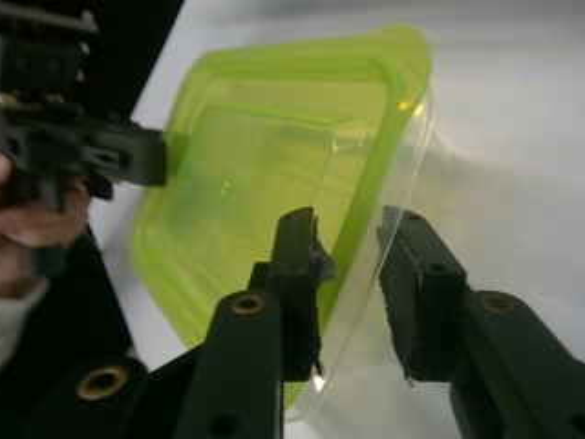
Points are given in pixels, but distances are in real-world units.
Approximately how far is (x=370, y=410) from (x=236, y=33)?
28.3 centimetres

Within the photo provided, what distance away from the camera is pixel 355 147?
175mm

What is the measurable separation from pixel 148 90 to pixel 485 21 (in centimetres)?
38.6

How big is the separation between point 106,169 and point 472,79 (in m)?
0.187

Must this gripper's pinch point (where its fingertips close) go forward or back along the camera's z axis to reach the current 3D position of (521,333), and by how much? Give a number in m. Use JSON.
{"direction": "back", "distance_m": 0.052}

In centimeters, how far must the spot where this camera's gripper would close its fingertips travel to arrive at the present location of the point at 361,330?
4.8

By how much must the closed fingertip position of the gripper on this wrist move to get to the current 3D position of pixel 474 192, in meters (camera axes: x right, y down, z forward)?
(0.045, -0.015, 0.018)

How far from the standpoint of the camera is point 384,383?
13.5 cm

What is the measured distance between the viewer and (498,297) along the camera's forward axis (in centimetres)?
7.0

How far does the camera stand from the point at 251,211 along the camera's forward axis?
0.733 feet

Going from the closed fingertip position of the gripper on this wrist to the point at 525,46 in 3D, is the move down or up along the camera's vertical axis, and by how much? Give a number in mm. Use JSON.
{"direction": "up", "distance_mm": 65}

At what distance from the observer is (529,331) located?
60 mm

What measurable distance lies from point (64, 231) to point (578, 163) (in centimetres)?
28.8

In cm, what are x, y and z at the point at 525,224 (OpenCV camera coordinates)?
(7.0, 0.1, 11.5)

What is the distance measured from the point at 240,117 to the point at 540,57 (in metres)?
0.181

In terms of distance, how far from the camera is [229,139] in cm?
26.5

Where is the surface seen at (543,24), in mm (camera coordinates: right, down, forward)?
(84, -65, 127)

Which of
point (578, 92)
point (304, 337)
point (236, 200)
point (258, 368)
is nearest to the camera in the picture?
point (258, 368)

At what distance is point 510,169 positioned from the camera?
0.122m

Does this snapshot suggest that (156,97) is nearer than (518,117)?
No

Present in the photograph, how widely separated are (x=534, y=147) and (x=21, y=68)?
0.269m

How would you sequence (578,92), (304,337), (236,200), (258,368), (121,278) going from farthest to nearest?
(121,278)
(236,200)
(578,92)
(304,337)
(258,368)

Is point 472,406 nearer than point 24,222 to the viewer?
Yes

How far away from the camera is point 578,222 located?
0.104m

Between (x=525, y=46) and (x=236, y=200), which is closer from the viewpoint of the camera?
(x=525, y=46)

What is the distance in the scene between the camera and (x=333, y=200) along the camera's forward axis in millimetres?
175

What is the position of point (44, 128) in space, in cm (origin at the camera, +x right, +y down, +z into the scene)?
(-13.4, -4.9, 22.2)
